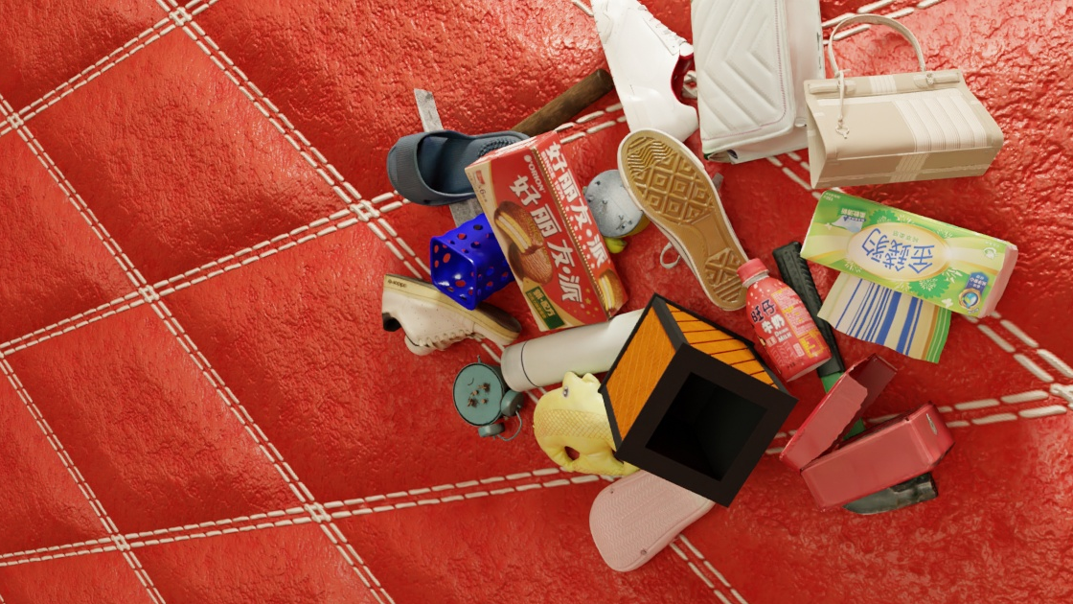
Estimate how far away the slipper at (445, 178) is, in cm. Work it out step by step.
Opposite edges: (400, 138), (526, 138)
Real size across the view ≈ 16.8 cm
Size in pixels = 526 - 400 = 126 px
Focal length ≈ 880 px
Depth = focal length × real size / size in pixels = 880 × 16.8 / 126 = 117.3 cm
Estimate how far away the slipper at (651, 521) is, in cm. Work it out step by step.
Opposite edges: (605, 563), (691, 491)
Real size across the view ≈ 14.1 cm
Size in pixels = √((691 - 605)² + (563 - 491)²) = 112 px
Depth = focal length × real size / size in pixels = 880 × 14.1 / 112 = 110.8 cm
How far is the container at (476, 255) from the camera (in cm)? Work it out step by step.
Opposite edges: (437, 236), (473, 309)
Real size across the view ≈ 10.8 cm
Size in pixels = √((473 - 437)² + (309 - 236)²) = 81 px
Depth = focal length × real size / size in pixels = 880 × 10.8 / 81 = 117.3 cm
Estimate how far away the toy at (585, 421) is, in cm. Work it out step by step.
Opposite edges: (565, 373), (611, 478)
Real size across the view ≈ 14.7 cm
Size in pixels = √((611 - 565)² + (478 - 373)²) = 115 px
Depth = focal length × real size / size in pixels = 880 × 14.7 / 115 = 112.5 cm
